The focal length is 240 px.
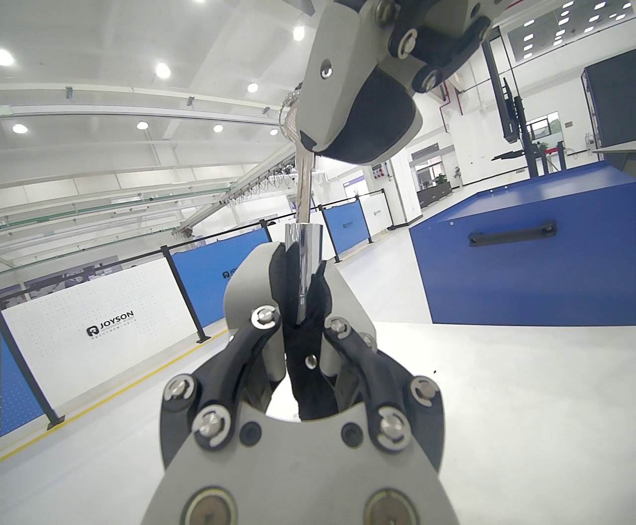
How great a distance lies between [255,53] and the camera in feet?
12.92

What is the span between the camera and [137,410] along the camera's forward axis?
1797 millimetres

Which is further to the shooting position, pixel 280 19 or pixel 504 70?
pixel 504 70

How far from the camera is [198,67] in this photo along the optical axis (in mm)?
3701

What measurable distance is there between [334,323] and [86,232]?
19.484 feet

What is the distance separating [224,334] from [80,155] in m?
4.27

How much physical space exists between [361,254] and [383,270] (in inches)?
63.56

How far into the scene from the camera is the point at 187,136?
488.0 centimetres

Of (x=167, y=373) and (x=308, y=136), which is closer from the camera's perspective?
(x=308, y=136)

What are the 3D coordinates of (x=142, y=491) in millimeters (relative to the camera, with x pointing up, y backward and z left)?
(-1071, -1029, 770)

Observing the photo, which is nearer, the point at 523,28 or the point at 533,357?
the point at 533,357

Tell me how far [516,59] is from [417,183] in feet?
11.33

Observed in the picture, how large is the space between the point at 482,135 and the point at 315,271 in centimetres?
793.2

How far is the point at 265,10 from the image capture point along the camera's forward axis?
3.35 meters

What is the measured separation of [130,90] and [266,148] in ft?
11.84

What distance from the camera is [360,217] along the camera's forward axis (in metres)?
5.59

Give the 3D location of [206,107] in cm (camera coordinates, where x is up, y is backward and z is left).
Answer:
(303.9, -437.7, 184.2)

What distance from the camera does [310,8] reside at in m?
3.70

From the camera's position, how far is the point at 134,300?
9.174 ft

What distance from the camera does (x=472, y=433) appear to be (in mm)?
275

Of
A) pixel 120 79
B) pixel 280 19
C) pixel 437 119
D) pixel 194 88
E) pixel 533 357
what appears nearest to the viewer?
pixel 533 357

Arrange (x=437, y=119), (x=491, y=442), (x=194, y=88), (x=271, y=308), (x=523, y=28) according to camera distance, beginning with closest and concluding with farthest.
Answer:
(x=271, y=308), (x=491, y=442), (x=194, y=88), (x=523, y=28), (x=437, y=119)

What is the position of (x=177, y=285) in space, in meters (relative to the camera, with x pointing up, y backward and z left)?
(-0.226, -3.047, 1.643)
